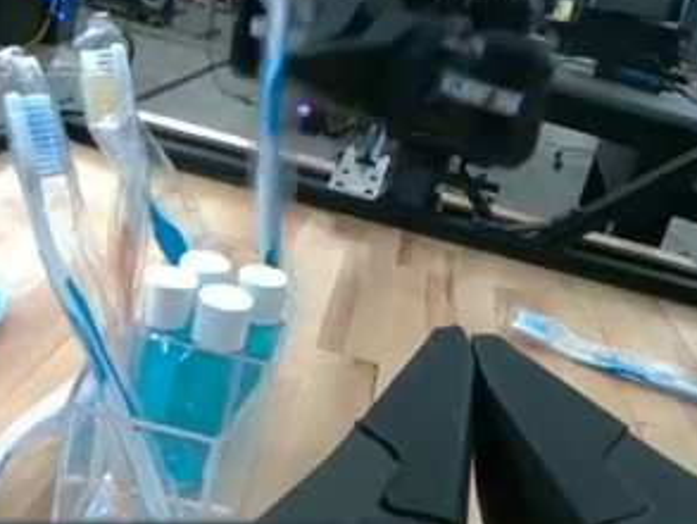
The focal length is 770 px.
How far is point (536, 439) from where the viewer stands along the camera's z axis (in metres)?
0.074

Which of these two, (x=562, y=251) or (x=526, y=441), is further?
(x=562, y=251)

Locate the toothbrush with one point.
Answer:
(265,55)

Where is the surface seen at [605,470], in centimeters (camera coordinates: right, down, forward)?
(2.2, 1.8, 6.6)

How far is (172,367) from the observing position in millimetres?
315

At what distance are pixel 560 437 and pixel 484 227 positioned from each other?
62.2 centimetres

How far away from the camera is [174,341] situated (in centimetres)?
31.5

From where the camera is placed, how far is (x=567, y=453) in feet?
0.230

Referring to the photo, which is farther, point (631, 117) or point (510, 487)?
point (631, 117)

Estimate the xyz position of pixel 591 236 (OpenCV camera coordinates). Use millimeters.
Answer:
(232, -24, 722)

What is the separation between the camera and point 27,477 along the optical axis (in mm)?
314

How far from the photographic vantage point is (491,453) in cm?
8.9

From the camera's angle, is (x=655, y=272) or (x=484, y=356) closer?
(x=484, y=356)

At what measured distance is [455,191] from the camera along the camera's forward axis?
726 millimetres

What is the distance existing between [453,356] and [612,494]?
0.037 metres

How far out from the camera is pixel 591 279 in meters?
0.685

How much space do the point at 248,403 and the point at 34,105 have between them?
14.0cm

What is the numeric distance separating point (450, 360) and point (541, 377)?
12mm
